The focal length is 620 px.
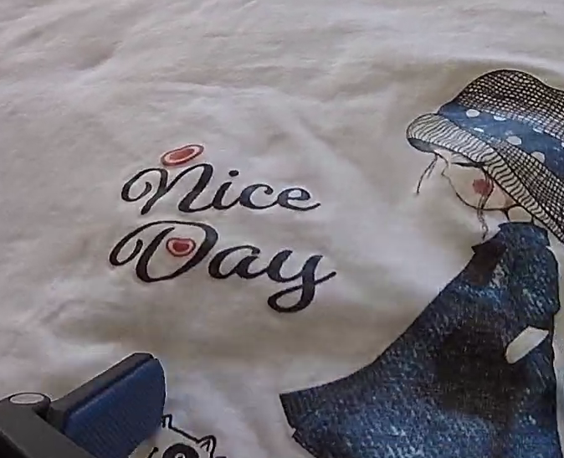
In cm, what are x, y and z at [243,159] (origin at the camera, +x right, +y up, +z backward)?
(-1.3, 2.2, -20.2)

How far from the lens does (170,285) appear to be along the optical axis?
0.174m

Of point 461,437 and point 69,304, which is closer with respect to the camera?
point 461,437

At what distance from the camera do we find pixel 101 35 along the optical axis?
27.3 centimetres

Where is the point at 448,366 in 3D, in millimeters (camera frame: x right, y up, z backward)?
(40, -34, -148)

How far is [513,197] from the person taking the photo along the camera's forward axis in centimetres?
17.6

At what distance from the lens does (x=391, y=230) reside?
17.6 cm

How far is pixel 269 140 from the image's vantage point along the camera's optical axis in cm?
20.7

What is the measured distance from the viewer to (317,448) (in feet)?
0.459

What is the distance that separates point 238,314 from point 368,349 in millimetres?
36

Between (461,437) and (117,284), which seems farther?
(117,284)

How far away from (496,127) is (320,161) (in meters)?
0.059

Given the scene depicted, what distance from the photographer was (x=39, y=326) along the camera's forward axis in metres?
0.174

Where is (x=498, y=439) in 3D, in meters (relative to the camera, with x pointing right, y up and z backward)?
(0.049, -0.050, -0.134)

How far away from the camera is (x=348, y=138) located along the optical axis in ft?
0.665

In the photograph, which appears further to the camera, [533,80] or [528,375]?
[533,80]

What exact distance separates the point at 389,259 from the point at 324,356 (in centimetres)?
3.4

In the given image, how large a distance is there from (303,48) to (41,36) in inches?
5.37

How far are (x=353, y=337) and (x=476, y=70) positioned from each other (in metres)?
0.115

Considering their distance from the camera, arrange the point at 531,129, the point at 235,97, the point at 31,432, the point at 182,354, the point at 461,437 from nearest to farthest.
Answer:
the point at 31,432, the point at 461,437, the point at 182,354, the point at 531,129, the point at 235,97

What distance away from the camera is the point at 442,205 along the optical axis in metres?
0.179

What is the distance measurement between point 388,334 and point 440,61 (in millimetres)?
113

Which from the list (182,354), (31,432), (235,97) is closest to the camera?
(31,432)
